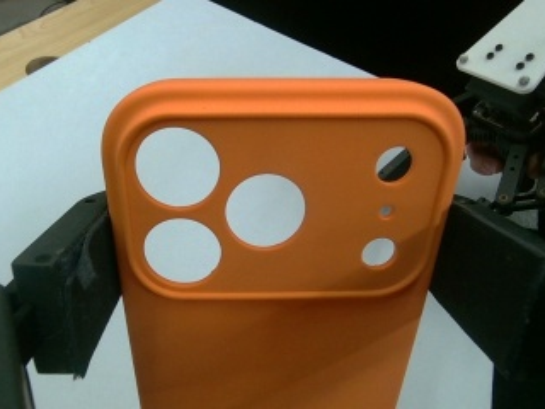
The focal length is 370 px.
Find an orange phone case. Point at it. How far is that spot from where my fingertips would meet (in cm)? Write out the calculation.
Where the fingertips would meet: pixel (266, 211), depth ~ 11.2 cm
Orange phone case: pixel (281, 333), depth ~ 9.2 cm
Ahead = object depth - fingertip depth = 9.2 - 11.2 = -2.0 cm
Right of the fingertips ~ 0.2 cm
Down from the fingertips ~ 3.0 cm
Total distance = sqrt(ahead**2 + right**2 + down**2) = sqrt((-2.0)**2 + 0.2**2 + 3.0**2) = 3.6 cm
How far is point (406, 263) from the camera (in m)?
0.09
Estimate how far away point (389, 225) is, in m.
0.08
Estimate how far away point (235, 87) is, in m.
0.07
